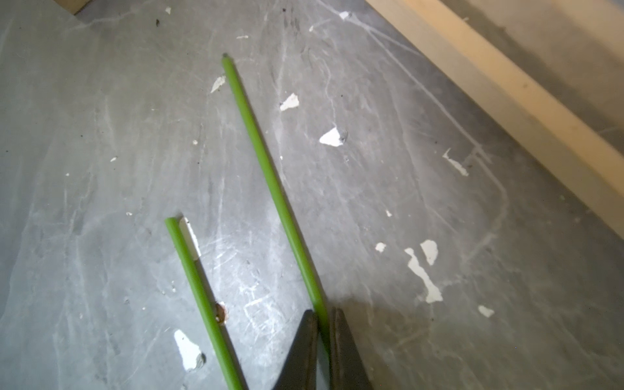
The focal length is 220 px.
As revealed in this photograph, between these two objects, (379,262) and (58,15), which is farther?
(58,15)

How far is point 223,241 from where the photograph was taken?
0.109 meters

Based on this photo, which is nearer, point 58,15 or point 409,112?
point 409,112

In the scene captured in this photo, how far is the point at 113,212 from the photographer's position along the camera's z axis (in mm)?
119

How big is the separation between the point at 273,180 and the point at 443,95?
9.0 cm

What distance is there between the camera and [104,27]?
138mm

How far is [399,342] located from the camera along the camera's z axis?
93mm

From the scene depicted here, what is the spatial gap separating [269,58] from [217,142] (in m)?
0.051

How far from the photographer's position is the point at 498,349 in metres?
0.088

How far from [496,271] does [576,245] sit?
33mm

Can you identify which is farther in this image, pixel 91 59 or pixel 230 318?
pixel 91 59

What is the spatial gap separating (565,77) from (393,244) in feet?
0.345

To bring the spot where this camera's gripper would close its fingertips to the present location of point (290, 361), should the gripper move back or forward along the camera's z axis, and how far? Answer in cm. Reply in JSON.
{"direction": "back", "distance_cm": 2.9}

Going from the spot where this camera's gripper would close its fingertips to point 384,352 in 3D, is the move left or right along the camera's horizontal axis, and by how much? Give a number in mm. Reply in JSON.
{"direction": "right", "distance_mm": 27}

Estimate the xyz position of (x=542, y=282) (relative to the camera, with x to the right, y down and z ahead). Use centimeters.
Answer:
(9.1, 3.3, 8.9)

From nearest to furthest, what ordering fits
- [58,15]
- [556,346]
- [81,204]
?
1. [556,346]
2. [81,204]
3. [58,15]

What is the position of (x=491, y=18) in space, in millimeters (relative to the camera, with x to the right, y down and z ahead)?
(84, -81, 106)

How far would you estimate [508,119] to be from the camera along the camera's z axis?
0.321ft

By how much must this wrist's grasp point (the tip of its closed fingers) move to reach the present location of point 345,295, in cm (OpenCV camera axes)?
(1.1, -0.9, 0.3)

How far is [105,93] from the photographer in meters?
0.131

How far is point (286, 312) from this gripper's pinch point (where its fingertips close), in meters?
0.016

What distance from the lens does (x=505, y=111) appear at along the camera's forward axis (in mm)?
98

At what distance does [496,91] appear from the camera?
3.96 inches

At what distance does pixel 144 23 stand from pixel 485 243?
21.7 centimetres

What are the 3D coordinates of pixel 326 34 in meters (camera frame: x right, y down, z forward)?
(0.004, -0.080, 0.117)

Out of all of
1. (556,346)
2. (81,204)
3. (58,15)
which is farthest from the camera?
(58,15)

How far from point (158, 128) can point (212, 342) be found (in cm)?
10.8
